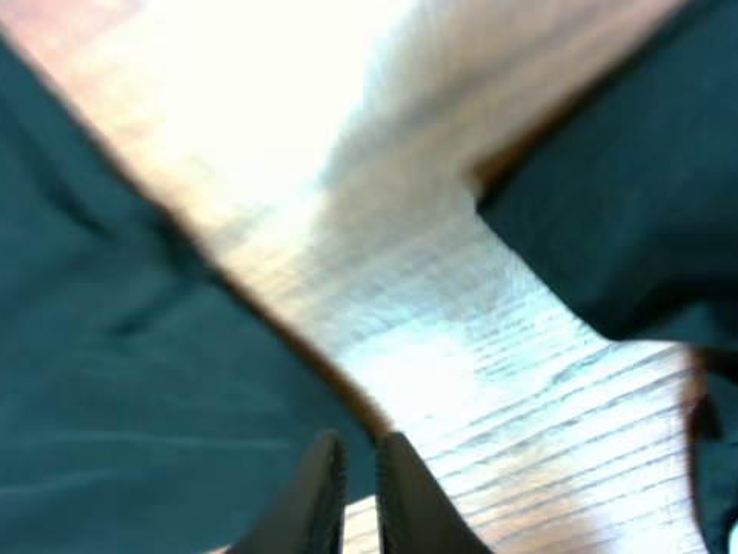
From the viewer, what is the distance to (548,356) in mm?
158

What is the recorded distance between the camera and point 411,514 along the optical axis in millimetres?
62

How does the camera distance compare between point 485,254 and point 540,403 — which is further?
point 540,403

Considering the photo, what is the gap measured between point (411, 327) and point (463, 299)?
0.02 metres

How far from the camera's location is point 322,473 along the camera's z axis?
0.07 metres

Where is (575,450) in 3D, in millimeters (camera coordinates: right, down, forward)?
(72, 60, 174)

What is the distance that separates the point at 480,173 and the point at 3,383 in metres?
0.18

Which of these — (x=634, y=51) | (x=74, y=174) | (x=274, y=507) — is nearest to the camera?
(x=274, y=507)

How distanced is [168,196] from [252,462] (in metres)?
0.10

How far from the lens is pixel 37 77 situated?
0.428 feet

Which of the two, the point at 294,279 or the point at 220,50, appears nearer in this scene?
the point at 220,50

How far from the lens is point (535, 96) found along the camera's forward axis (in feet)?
0.41

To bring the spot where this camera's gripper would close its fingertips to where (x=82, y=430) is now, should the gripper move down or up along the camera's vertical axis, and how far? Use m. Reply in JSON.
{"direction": "down", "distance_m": 0.023}

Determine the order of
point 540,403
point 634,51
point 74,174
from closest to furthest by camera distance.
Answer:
point 634,51, point 74,174, point 540,403

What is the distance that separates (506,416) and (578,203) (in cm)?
7.7

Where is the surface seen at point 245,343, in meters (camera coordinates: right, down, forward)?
(-0.041, 0.022, 0.163)

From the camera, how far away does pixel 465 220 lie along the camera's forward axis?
0.14m

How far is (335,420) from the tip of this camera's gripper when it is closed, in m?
0.08

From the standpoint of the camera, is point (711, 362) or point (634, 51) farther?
point (711, 362)

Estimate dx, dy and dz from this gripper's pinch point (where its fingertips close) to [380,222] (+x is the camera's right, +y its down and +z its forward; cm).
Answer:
(0.5, -5.0, 4.7)

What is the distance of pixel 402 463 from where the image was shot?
7.7 centimetres

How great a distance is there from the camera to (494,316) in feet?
0.50

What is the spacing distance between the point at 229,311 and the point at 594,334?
4.47 inches

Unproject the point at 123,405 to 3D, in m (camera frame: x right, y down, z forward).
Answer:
(-0.089, 0.046, 0.178)

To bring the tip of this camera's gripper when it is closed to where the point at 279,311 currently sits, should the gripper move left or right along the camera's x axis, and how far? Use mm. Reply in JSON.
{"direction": "left", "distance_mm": 26}

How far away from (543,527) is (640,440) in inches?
2.07

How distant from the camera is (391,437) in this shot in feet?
0.29
